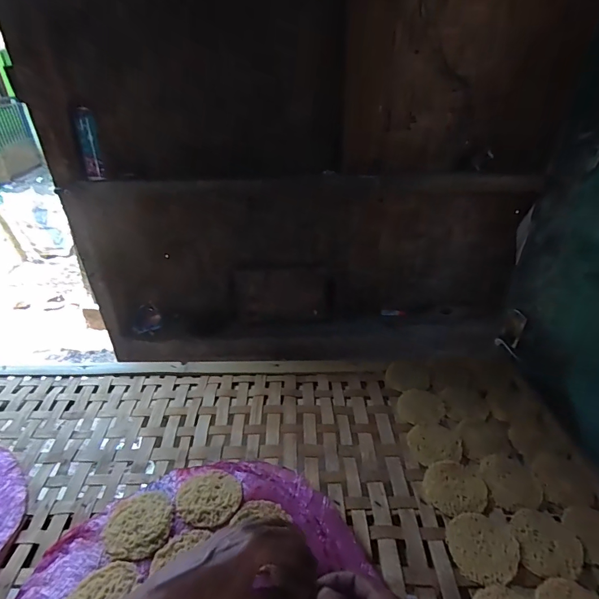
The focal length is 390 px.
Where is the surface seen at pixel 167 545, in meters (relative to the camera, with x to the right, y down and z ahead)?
(-0.148, 0.275, 0.434)

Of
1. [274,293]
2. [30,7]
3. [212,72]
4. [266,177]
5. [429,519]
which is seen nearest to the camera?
[429,519]

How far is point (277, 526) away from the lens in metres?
0.394

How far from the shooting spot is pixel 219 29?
29.15 inches

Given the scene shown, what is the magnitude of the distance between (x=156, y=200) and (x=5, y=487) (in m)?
0.614

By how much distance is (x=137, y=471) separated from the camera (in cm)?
57.2

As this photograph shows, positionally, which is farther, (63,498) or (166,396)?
(166,396)

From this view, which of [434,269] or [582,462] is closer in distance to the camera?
[582,462]

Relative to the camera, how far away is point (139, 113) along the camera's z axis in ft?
2.607

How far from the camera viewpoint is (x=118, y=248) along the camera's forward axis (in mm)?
942

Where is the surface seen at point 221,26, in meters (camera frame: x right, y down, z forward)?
(-0.148, -0.520, 0.737)

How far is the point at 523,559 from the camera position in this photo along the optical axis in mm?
458

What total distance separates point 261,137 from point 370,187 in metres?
0.267

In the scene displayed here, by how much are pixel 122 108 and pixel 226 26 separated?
260 millimetres

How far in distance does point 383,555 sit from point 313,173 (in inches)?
28.60

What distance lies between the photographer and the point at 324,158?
85.9cm

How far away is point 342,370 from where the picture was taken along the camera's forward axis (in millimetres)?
738

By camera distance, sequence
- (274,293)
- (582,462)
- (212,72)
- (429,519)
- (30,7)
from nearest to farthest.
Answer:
(429,519), (582,462), (30,7), (212,72), (274,293)

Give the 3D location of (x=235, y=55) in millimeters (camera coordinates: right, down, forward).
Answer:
(-126, -483, 765)

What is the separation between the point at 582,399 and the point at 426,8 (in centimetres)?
73.1

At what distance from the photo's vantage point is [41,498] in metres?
0.535

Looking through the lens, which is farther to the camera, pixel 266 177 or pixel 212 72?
pixel 266 177

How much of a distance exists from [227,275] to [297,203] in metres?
0.253
